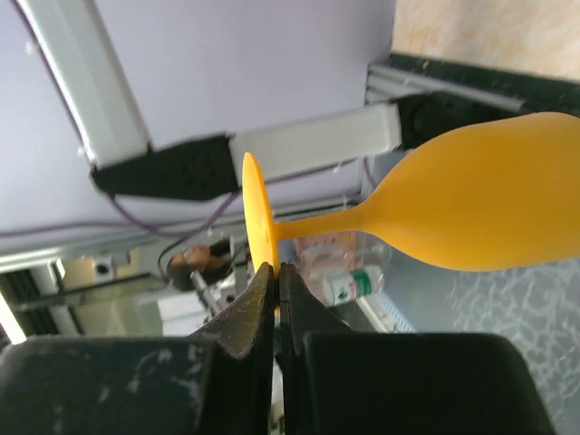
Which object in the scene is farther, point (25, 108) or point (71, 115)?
point (25, 108)

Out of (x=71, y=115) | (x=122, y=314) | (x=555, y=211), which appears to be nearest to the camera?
(x=555, y=211)

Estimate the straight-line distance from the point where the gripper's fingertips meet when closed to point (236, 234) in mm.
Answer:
636

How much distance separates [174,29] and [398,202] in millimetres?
564

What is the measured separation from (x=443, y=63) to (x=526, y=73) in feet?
0.467

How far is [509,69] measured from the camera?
0.420 meters

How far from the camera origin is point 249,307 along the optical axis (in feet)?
0.308

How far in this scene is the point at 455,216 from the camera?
0.151 meters

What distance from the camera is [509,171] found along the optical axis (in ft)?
0.495

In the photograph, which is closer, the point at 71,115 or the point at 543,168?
the point at 543,168

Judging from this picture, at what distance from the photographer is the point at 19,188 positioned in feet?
2.024

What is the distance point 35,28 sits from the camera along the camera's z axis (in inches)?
11.47

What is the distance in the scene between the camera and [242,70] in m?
0.636

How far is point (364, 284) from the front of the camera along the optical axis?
771 mm

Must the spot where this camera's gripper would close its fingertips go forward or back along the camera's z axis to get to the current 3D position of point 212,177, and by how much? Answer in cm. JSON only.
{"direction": "forward", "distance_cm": 21.2}

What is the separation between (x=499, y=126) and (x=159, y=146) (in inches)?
23.83

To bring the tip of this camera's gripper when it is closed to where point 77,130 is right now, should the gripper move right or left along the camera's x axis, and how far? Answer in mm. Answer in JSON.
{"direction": "left", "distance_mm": 197}

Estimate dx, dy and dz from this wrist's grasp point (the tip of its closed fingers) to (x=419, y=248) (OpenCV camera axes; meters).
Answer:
(0.062, -0.007, 0.012)

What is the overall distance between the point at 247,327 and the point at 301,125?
324 mm

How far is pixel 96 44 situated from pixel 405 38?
1.594 ft

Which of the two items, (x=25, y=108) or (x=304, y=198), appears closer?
(x=25, y=108)

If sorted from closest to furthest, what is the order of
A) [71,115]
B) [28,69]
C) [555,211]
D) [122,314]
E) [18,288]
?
1. [555,211]
2. [71,115]
3. [28,69]
4. [18,288]
5. [122,314]

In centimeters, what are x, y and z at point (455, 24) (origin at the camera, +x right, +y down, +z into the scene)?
(22.9, -27.2, 48.6)

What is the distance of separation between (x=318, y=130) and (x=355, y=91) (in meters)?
0.395

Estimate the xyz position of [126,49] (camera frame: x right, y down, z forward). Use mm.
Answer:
(-263, -275, 565)

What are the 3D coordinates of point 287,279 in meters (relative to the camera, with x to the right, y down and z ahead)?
(-0.001, 0.020, 0.119)

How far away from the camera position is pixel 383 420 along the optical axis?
3.0 centimetres
